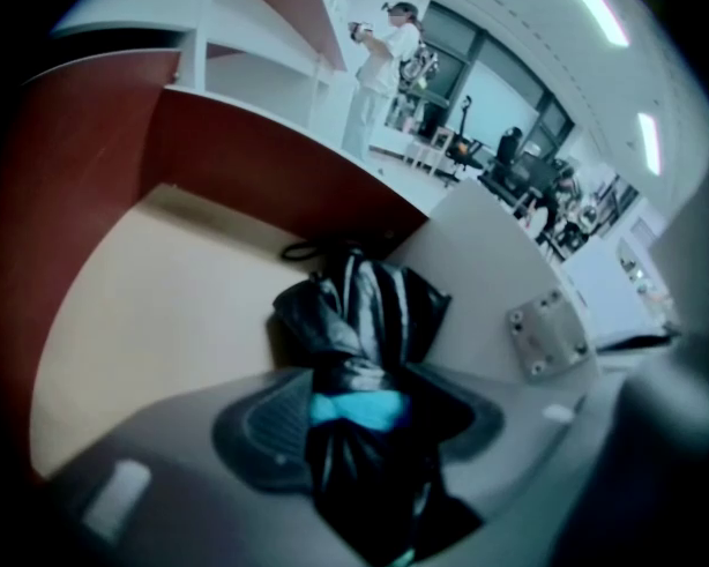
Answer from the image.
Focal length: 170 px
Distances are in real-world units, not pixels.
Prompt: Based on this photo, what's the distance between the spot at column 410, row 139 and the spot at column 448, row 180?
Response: 80.7cm.

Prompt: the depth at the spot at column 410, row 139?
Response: 197.1cm.

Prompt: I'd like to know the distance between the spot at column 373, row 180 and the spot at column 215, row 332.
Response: 16.5cm.

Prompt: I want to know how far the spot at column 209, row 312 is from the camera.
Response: 10.1cm.

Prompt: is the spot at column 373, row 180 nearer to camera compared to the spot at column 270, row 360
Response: No.

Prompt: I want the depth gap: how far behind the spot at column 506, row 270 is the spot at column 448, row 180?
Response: 193.3cm.

